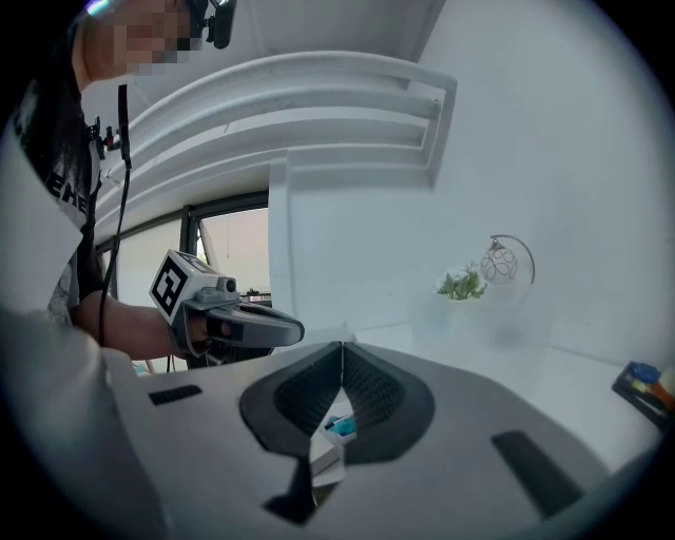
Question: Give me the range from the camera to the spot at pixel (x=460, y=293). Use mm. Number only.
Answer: 431

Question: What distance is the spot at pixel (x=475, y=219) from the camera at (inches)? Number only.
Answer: 24.0

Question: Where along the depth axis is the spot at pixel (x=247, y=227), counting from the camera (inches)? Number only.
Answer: 47.7

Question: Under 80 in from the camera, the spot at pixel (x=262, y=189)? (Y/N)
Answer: Y

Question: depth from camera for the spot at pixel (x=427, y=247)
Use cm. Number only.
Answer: 89.1

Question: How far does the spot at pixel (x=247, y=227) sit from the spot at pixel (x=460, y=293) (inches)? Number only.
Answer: 57.5

